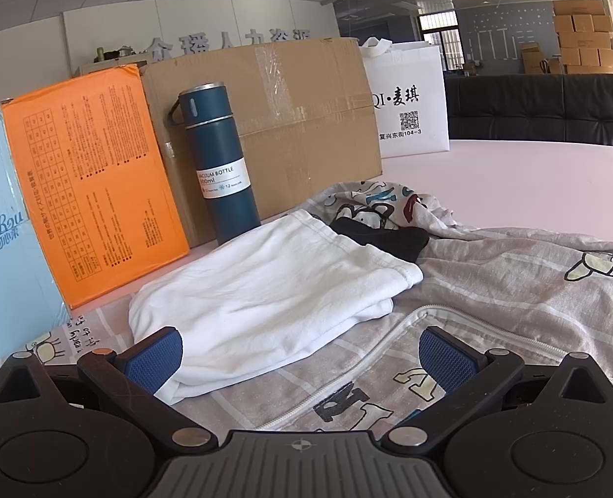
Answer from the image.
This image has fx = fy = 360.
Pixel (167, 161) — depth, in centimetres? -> 46.8 centimetres
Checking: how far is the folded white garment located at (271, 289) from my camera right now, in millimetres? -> 324 millimetres
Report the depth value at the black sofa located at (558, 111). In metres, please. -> 1.279 metres
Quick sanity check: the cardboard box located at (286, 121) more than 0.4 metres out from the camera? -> Yep
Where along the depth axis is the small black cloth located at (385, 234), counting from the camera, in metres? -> 0.355 metres
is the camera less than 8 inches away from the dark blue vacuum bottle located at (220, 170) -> Nope
